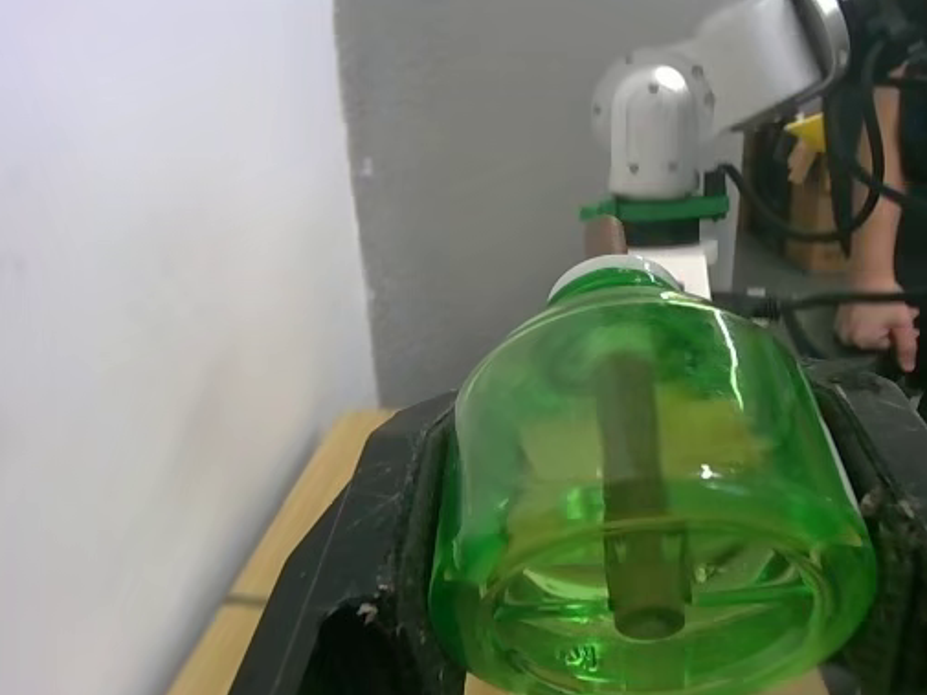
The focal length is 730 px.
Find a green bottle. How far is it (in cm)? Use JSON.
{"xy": [654, 549], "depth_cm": 6.7}
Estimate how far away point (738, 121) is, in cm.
31.5
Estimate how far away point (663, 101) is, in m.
0.32
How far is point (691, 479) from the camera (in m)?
0.07
